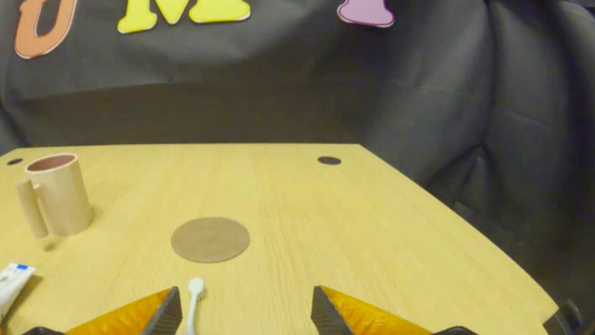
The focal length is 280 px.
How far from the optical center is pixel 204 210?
342 millimetres

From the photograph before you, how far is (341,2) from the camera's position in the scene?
550mm

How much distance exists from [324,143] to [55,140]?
2.645 feet

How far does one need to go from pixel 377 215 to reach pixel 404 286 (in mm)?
145

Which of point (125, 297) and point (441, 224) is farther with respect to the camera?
point (441, 224)

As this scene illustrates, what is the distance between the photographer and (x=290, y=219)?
33.7 cm

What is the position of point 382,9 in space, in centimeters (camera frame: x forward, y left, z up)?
(55.3, -24.0, 45.1)

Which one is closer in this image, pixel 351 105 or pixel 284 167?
pixel 284 167

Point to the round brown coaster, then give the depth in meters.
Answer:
(210, 239), 0.277 meters

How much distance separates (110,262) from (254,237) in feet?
0.542

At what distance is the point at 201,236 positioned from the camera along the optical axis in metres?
0.281

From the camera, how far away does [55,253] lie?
195mm

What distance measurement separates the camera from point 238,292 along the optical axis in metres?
0.208

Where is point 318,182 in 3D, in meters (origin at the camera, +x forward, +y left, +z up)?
(0.462, -0.037, -0.028)

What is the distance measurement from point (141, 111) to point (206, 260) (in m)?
0.553

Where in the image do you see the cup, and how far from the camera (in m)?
(58, 194), 0.213 m

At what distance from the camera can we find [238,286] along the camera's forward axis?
0.215 m

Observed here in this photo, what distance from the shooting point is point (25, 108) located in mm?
501

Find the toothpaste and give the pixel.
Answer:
(2, 289)

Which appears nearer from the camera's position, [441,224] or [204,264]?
[204,264]
